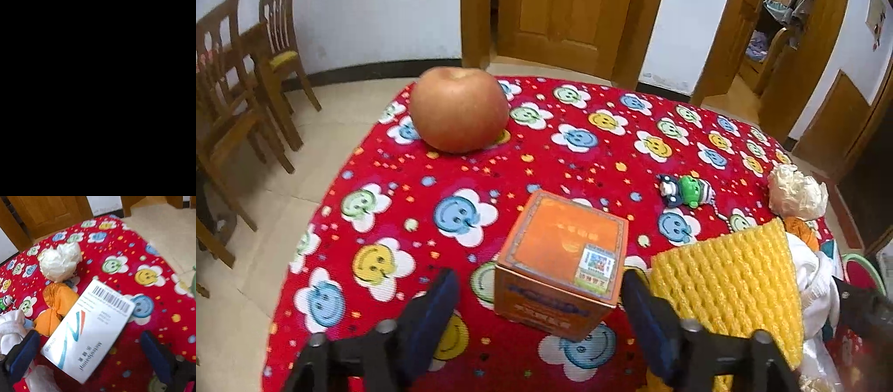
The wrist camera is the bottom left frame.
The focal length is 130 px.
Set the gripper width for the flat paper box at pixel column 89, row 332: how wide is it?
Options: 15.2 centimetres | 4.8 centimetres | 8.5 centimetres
4.8 centimetres
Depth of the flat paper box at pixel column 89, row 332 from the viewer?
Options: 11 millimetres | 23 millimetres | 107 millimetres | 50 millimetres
107 millimetres
